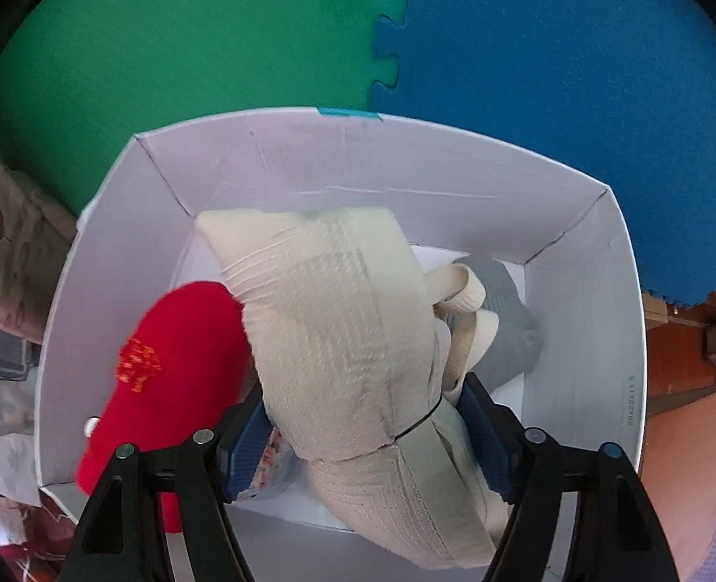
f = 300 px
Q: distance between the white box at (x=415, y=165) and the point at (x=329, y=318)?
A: About 11.5 centimeters.
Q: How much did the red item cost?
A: Can't tell from the photo.
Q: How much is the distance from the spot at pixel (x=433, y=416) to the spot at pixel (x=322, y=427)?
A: About 3.4 centimeters.
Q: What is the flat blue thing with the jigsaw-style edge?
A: A foam floor mat
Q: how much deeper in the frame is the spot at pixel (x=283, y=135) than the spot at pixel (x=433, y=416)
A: About 5.9 centimeters.
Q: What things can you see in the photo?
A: A white box holding a cream ribbed cloth bundle, a red soft item and a grey item, with black gripper fingers in front and green and blue foam mats behind.
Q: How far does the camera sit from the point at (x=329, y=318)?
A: About 7.8 centimeters.
